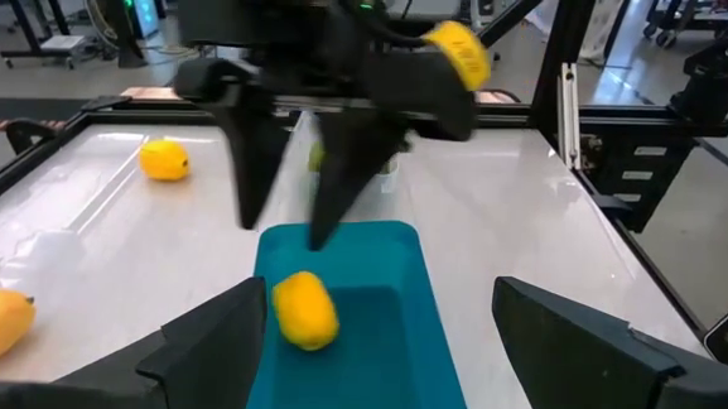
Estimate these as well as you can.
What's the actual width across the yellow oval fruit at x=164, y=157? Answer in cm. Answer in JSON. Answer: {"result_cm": 5.9}
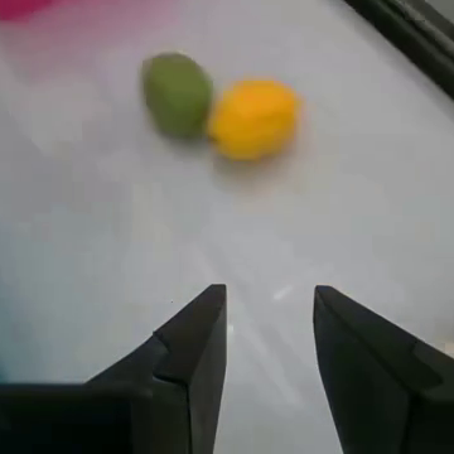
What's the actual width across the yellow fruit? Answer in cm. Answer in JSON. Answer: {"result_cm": 5.8}
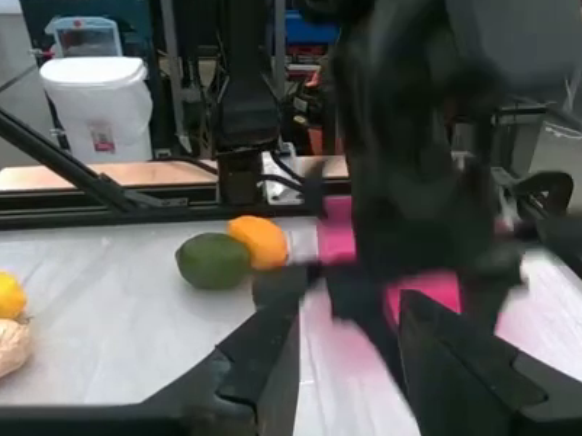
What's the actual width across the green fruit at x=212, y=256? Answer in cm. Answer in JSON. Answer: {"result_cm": 7.2}
